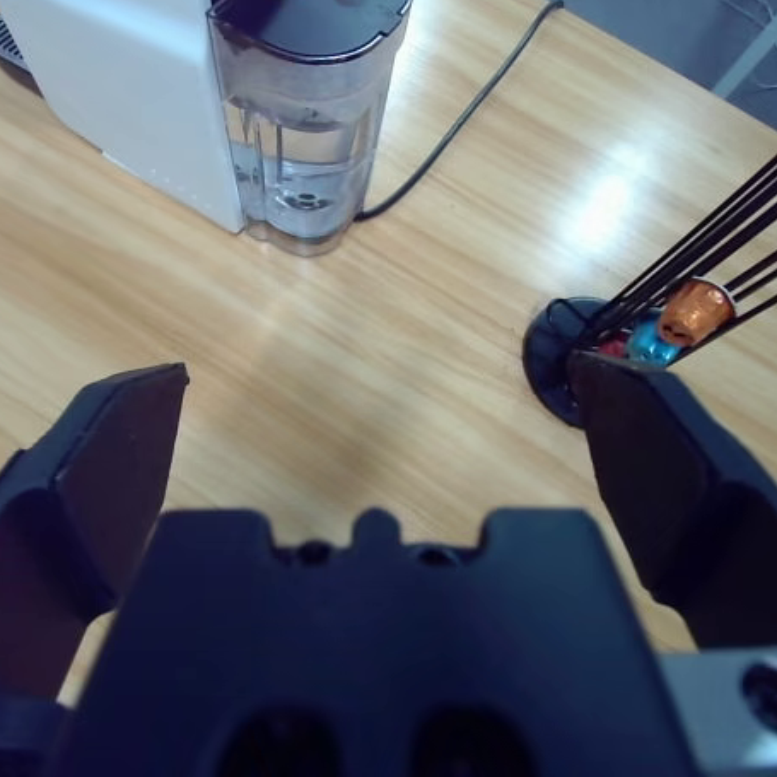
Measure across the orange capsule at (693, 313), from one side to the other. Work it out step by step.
True size ~ 2.7 cm
Edges: (677, 293), (710, 334)
Size in pixels = sqrt((710 - 677)**2 + (334 - 293)**2) = 53 px
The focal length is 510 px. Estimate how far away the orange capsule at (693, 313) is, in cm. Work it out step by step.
Depth = focal length * true size / size in pixels = 510 * 2.7 / 53 = 26.0 cm
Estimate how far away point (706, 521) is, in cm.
7.6
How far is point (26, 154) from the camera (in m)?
0.388
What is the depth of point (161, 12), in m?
0.241
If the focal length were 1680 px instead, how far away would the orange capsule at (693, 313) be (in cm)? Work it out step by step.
Depth = focal length * true size / size in pixels = 1680 * 2.7 / 53 = 85.6 cm
